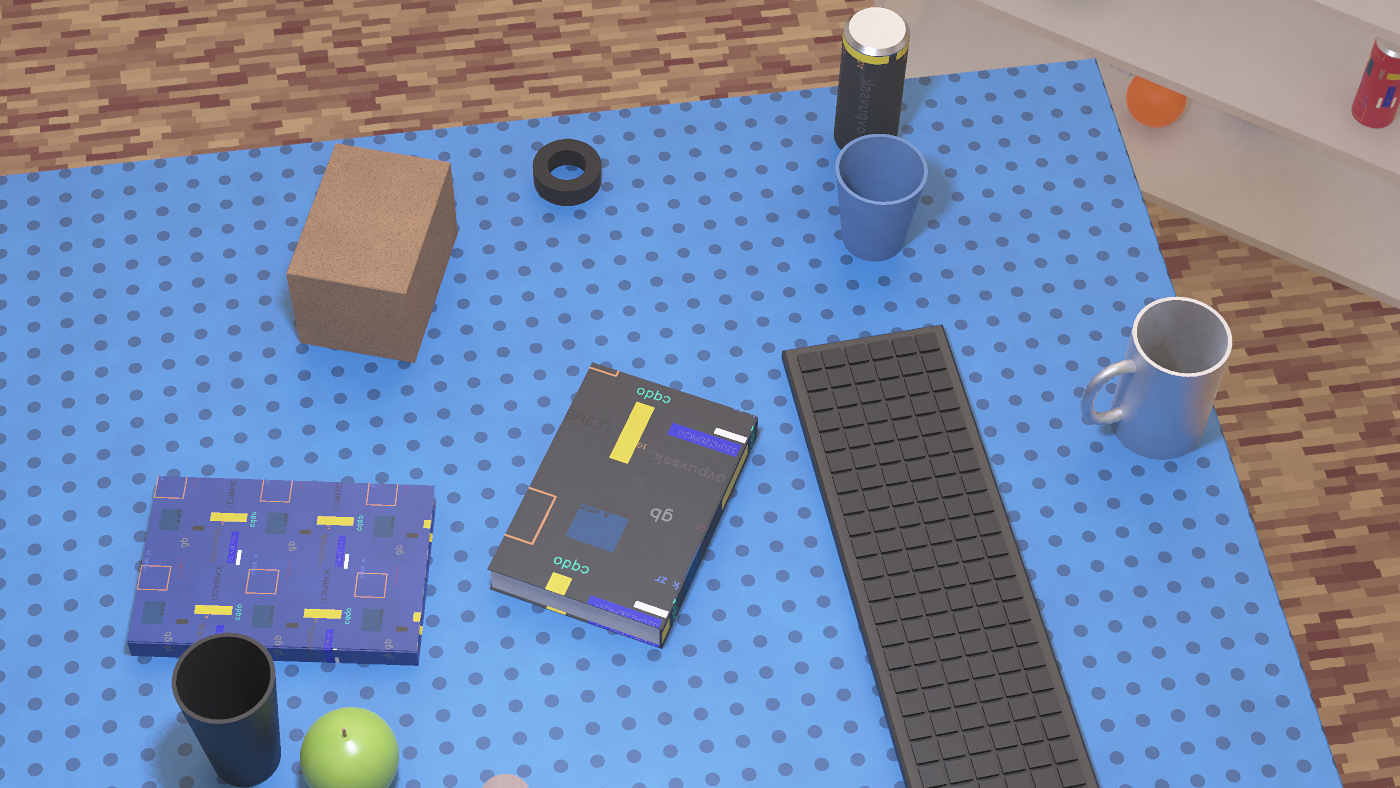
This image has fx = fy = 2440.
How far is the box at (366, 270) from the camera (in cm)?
190.2
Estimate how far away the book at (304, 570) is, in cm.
178.3
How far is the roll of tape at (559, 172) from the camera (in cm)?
200.9
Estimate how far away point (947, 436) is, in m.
1.85
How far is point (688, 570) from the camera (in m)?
1.76
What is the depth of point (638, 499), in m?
1.80
